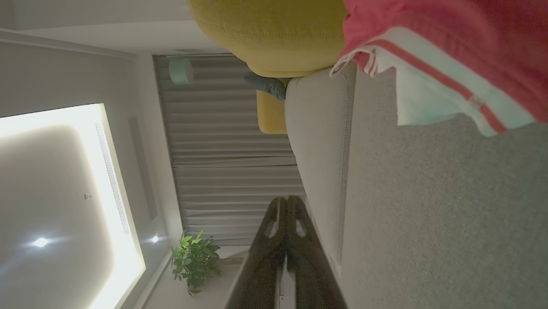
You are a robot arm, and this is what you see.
Pixel <133, 80> appears at a camera distance of 11 feet.
Pixel <209, 252> appears at a camera distance of 12 feet.
Pixel <73, 65> appears at a camera distance of 8 feet.
Pixel <59, 119> appears at a camera distance of 7 feet.
Of pixel <440, 168> and pixel <531, 97>, the more remote from the camera is pixel <440, 168>.
The actual distance between pixel <59, 119> and pixel <133, 80> is close to 4 feet.
A string stretched from pixel <209, 252> to pixel <481, 16> would measure 13 feet.
